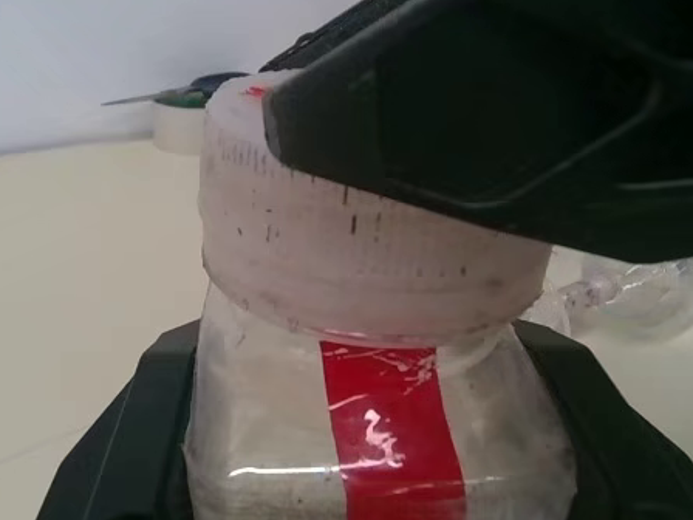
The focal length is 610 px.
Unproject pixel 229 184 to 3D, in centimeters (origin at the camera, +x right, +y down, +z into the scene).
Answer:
(-1.1, -0.7, 5.9)

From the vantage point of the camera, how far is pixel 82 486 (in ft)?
0.190

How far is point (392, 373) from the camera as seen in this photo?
0.204ft

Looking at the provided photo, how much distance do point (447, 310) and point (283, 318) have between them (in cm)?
1.6

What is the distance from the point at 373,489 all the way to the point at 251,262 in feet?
0.080

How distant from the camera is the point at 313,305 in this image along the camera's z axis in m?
0.061

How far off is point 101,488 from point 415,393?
0.032m

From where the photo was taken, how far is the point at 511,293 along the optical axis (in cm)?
6.3

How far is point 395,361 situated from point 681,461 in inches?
1.19

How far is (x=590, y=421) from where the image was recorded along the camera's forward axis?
0.214 ft

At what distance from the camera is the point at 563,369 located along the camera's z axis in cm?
7.3

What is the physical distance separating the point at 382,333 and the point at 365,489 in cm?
1.5

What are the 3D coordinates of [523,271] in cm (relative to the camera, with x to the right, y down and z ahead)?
(1.7, 0.1, 6.2)

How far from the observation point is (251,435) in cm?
5.9

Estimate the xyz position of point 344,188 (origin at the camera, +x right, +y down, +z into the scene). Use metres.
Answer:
(0.000, -0.006, 0.055)

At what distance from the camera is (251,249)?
2.36 inches

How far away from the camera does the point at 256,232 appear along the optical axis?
0.059 meters
